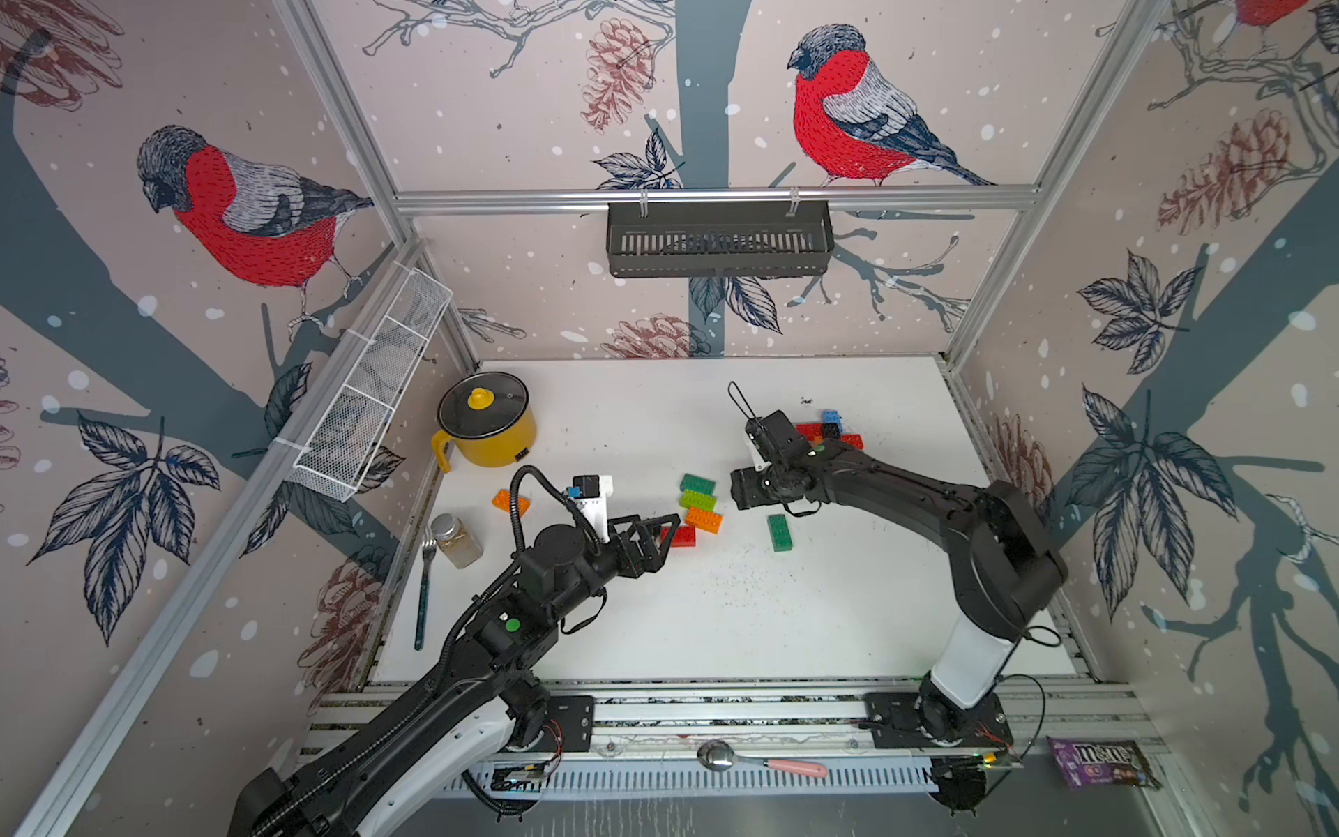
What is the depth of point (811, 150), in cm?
90.9
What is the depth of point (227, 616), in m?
0.627
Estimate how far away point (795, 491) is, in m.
0.688
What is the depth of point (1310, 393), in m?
0.520
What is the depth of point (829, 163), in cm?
92.7
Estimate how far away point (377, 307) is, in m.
0.844
